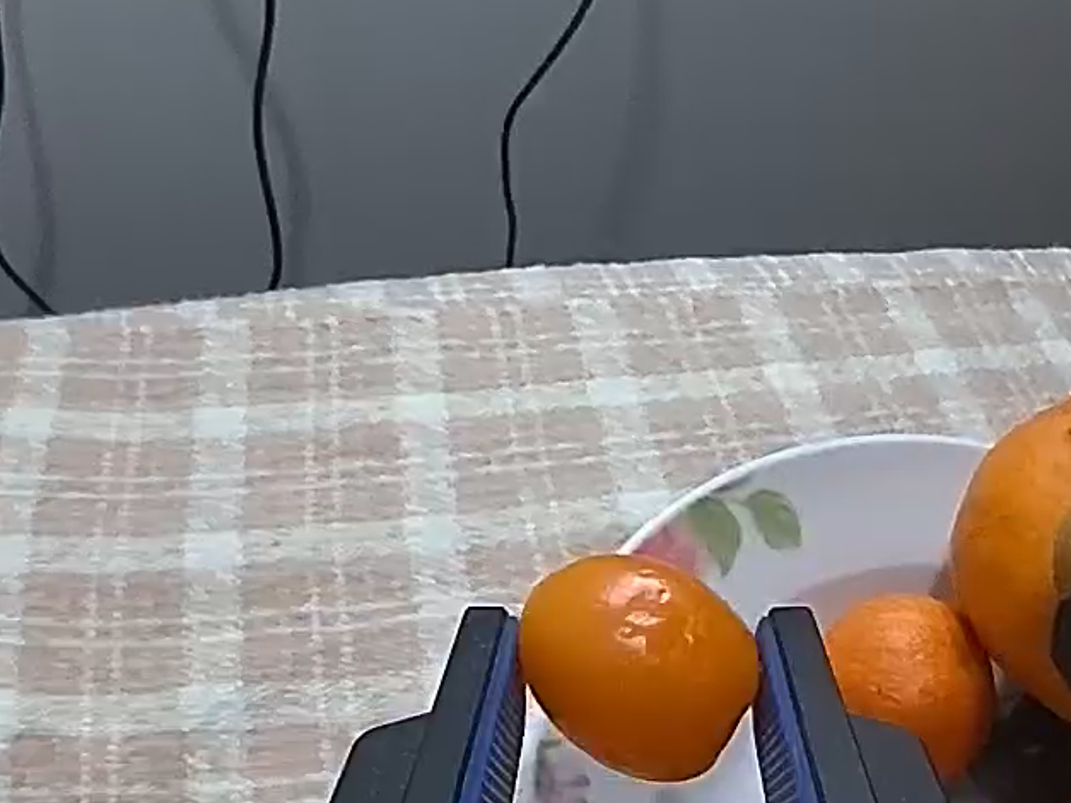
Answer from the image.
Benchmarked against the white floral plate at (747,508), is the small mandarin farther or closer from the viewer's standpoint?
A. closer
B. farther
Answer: A
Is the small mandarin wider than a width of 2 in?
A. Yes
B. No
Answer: B
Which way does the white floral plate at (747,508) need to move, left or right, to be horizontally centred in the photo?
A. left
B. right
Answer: A
